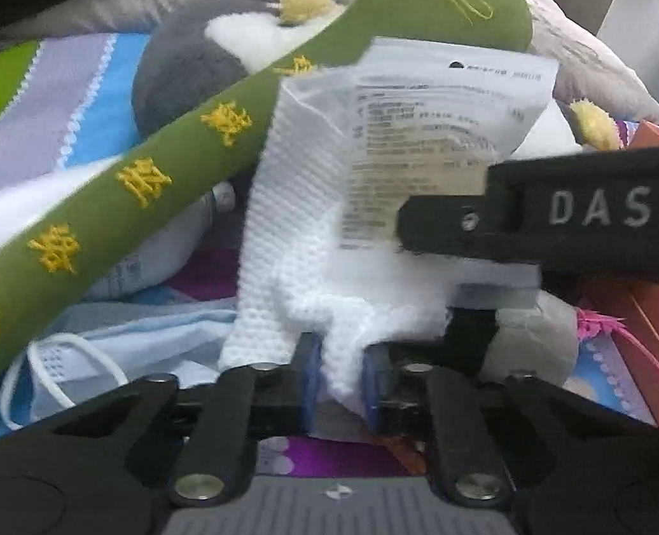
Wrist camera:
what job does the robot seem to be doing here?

picking an item out of a cluttered pile

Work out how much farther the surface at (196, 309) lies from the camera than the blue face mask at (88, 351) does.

3.7 cm

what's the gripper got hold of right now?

a white textured cloth

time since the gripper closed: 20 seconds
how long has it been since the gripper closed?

it's been 20 seconds since the gripper closed.

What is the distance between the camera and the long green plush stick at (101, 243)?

14.2 cm

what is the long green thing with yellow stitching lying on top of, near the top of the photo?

a grey and white plush toy

